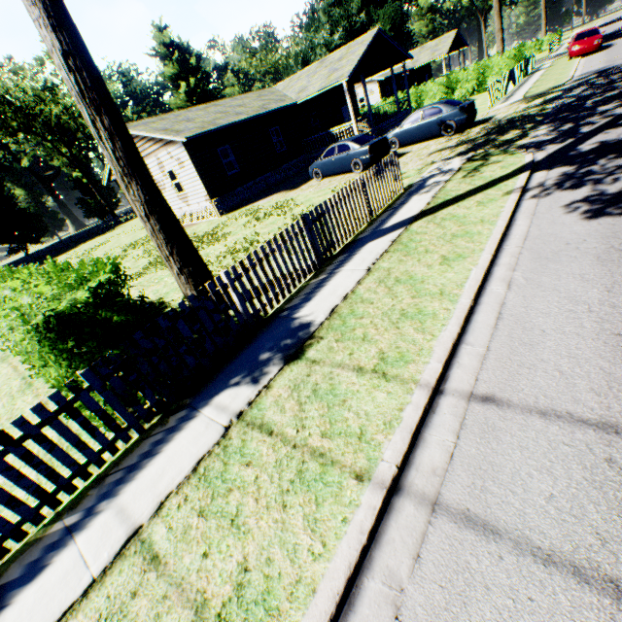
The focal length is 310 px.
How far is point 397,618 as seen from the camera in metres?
2.10

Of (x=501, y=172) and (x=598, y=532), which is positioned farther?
(x=501, y=172)

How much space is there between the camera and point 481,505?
8.07 feet

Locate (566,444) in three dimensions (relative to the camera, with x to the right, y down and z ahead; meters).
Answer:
(2.14, 1.12, 2.61)

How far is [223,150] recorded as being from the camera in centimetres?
2958

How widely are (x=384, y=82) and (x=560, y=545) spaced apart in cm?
4978

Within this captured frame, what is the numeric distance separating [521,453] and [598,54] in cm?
3421

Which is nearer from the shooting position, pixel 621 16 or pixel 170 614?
pixel 170 614

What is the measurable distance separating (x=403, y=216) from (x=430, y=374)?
576 centimetres

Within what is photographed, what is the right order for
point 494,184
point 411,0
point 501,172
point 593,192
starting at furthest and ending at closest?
point 411,0 → point 501,172 → point 494,184 → point 593,192

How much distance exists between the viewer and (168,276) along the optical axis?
38.6 ft

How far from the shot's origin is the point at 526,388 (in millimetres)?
3150

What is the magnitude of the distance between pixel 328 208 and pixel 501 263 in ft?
13.0

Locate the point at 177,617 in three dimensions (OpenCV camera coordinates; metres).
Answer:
(-1.04, 2.40, 2.43)

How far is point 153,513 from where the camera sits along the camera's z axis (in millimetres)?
3293

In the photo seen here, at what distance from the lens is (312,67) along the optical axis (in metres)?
25.0

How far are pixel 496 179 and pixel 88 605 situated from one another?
34.6 feet

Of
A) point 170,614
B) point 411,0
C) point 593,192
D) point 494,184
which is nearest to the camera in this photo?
point 170,614

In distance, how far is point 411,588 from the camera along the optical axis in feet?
7.21

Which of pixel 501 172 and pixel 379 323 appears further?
pixel 501 172

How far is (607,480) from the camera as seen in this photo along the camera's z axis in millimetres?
2316

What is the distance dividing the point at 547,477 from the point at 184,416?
4.19 m

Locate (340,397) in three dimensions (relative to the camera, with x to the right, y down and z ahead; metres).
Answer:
(0.36, 1.03, 3.74)
